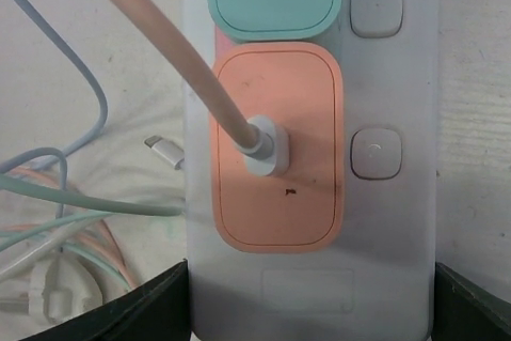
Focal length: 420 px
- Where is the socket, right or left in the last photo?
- Right
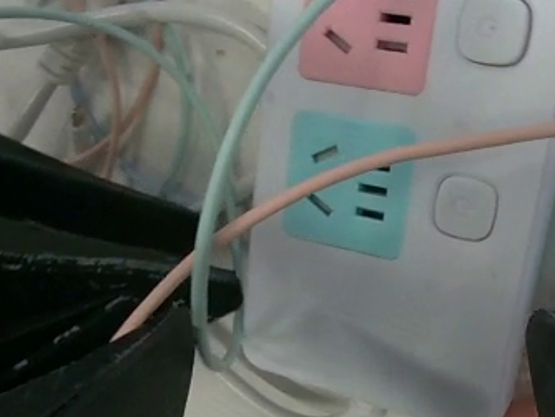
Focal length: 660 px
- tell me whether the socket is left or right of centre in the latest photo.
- Right
